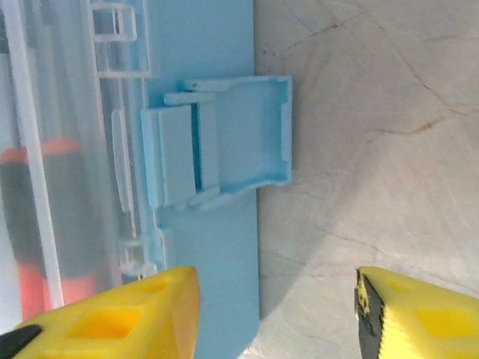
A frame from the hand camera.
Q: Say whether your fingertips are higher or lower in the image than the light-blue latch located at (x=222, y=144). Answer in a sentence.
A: In the image, the fingertips appear lower than the light-blue latch located at (x=222, y=144).
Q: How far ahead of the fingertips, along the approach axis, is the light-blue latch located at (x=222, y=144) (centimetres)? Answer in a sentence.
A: Along the tool axis, the light-blue latch located at (x=222, y=144) sits beyond the tool tip by 6.0 centimetres.
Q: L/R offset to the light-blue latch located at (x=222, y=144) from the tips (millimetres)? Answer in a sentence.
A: Taken left-right from the claw, the light-blue latch located at (x=222, y=144) is located 20 millimetres to the left.
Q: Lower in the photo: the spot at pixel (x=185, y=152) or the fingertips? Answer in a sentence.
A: The fingertips are lower in the photo.
